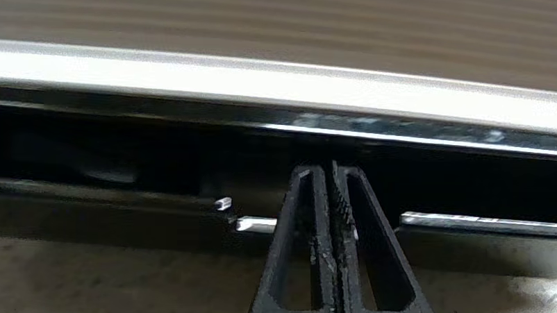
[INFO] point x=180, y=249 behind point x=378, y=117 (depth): 0.03m
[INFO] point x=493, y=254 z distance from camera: 0.13m
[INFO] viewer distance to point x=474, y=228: 0.11m
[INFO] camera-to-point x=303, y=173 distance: 0.12m
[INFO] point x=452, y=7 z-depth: 0.13m
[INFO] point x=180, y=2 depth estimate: 0.13m
